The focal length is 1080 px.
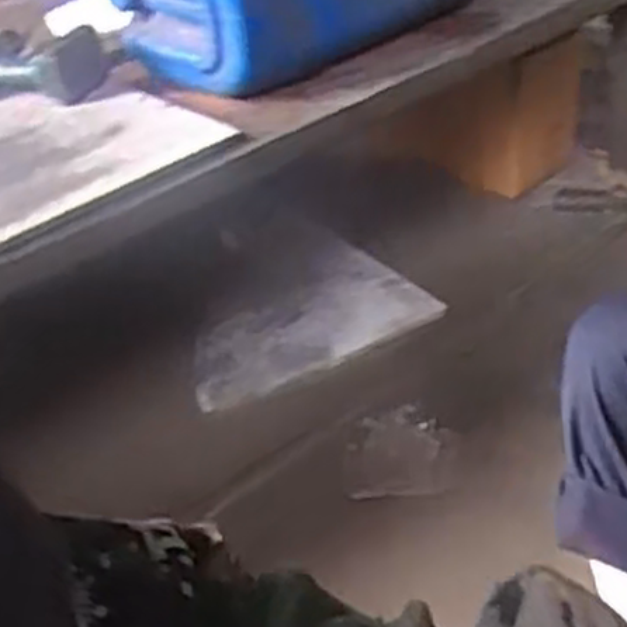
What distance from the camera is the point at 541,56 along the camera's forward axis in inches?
67.20

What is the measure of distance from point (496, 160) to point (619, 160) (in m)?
0.236

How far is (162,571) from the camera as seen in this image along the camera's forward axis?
0.335m

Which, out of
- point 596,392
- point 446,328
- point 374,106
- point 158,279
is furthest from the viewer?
point 158,279

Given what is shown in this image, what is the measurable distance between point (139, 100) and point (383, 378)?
0.535 meters

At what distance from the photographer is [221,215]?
1756 millimetres

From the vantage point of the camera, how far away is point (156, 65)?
1.388 m

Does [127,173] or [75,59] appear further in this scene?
[75,59]

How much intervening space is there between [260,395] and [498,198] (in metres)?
0.586

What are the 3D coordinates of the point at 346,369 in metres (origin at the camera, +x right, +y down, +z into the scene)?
(0.050, 0.082, 1.614)

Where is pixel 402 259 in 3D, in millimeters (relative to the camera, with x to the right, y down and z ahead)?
(152, -93, 1820)

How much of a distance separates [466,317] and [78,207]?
66.9 centimetres

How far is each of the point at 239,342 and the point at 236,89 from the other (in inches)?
18.38

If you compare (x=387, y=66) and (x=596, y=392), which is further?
(x=387, y=66)

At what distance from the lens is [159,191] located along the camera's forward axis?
1.172 m

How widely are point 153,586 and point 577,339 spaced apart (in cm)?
60.5

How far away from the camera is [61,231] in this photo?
1.147 metres

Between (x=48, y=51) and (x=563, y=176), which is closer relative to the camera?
(x=48, y=51)

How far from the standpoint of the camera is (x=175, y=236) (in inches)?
69.25

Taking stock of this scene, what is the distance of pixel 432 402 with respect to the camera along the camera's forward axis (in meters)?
1.470

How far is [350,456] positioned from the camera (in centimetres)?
141.5

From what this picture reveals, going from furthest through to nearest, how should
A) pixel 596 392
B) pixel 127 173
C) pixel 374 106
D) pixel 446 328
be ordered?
pixel 446 328, pixel 374 106, pixel 127 173, pixel 596 392

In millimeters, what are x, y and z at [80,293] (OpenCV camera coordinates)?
(-371, -34, 1755)
